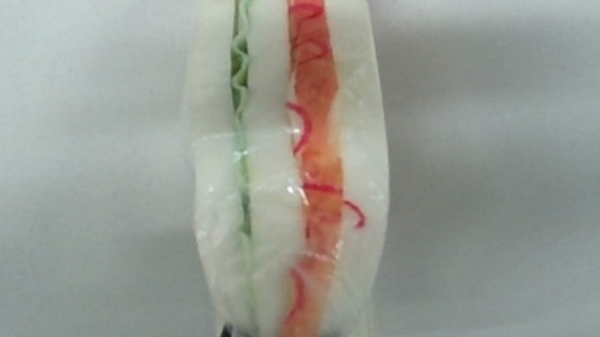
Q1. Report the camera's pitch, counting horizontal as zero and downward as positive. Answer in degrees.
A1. 70 degrees

